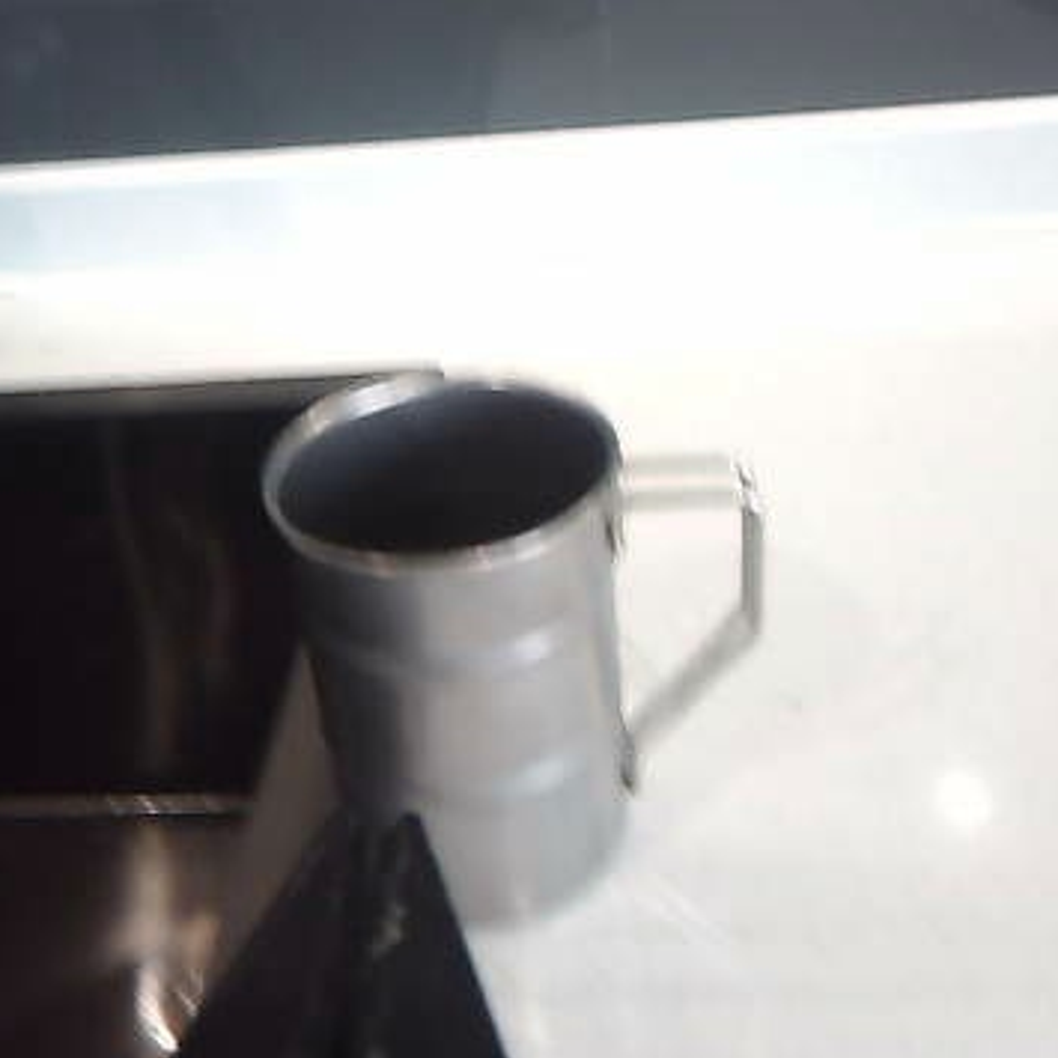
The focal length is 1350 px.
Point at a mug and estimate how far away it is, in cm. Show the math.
Position in the image: (448, 511)
Opposite edges: (480, 379), (603, 861)
Size in the image = sqrt((603 - 480)^2 + (861 - 379)^2) = 497 px
Actual size ≈ 11.4 cm
Depth = focal length * actual size / size in the image = 1350 * 11.4 / 497 = 31.0 cm
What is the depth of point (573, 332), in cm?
55.7
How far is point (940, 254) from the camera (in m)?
0.589
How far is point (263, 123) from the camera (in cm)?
62.2
